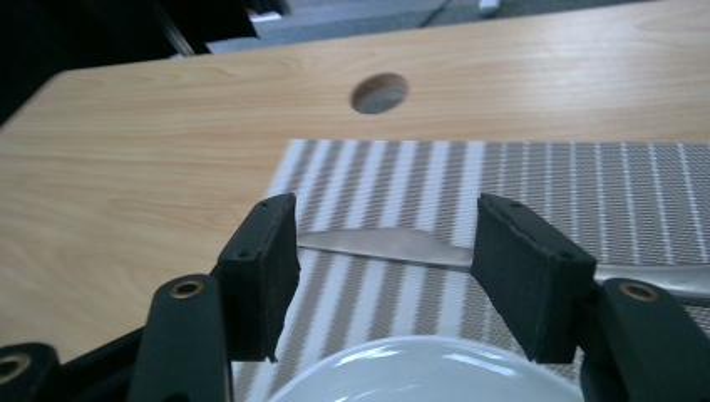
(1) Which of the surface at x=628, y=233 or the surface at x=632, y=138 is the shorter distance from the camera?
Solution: surface at x=628, y=233
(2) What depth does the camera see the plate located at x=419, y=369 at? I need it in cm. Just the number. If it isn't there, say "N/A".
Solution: 16.4
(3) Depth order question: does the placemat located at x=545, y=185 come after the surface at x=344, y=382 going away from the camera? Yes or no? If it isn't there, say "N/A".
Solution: Yes
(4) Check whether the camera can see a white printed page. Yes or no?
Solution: No
